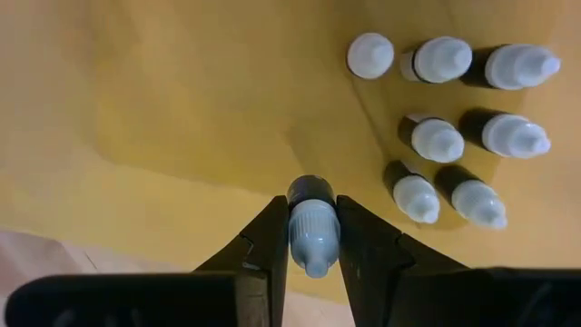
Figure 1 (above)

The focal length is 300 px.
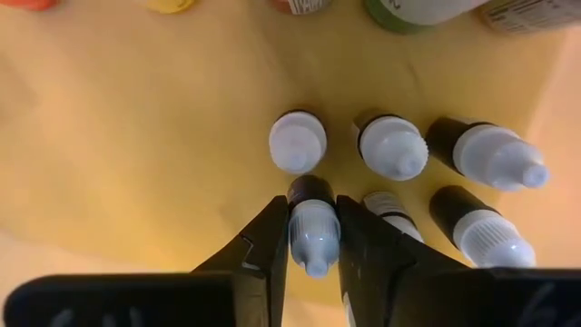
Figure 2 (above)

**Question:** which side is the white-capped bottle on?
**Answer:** right

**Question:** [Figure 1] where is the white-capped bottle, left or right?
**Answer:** right

